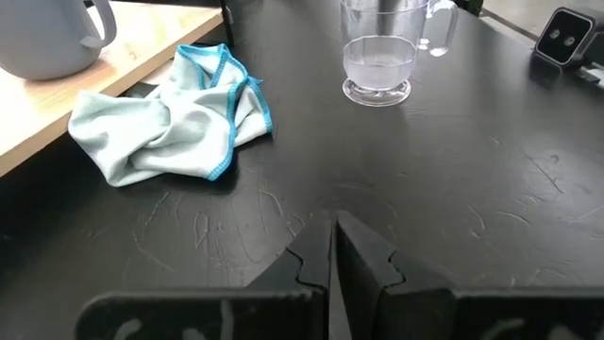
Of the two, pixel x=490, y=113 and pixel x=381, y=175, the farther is pixel x=490, y=113.
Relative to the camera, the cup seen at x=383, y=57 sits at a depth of 259 mm.
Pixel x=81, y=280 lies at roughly 181 mm from the camera.
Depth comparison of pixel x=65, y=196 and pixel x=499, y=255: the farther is pixel x=65, y=196.
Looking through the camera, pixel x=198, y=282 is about 175 mm away.
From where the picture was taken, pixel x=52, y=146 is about 275 mm away.
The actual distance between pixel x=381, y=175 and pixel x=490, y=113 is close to 128 mm.
